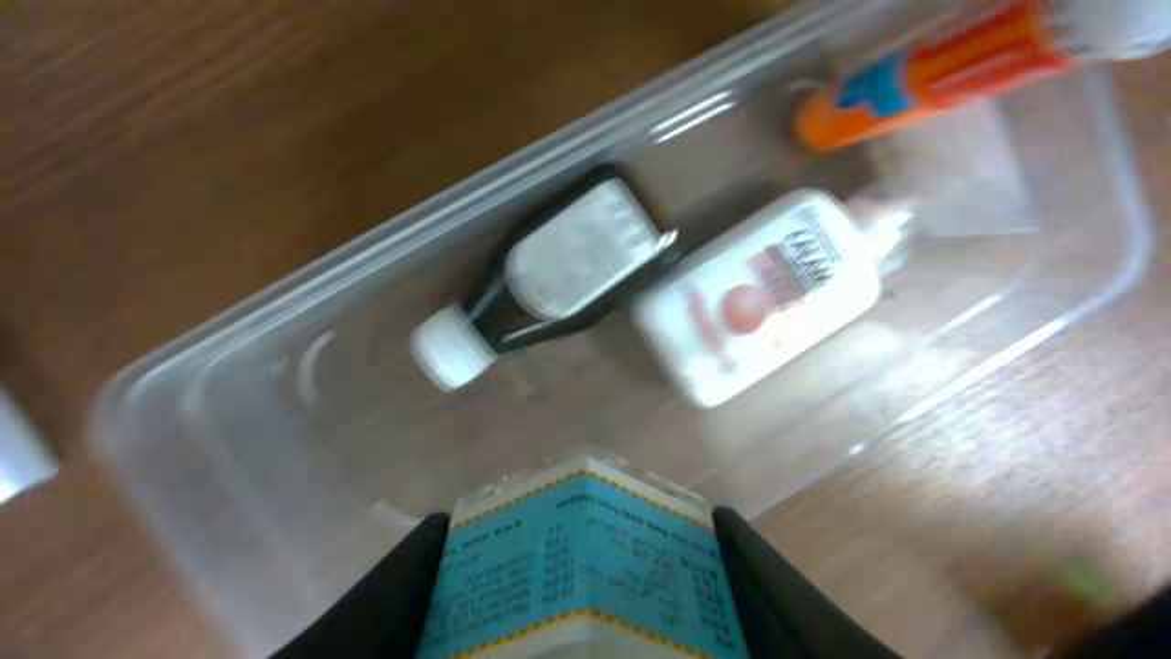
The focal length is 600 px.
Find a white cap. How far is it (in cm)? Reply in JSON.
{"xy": [452, 354], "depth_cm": 23.6}
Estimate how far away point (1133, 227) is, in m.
0.314
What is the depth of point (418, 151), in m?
0.259
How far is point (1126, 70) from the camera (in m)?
0.302
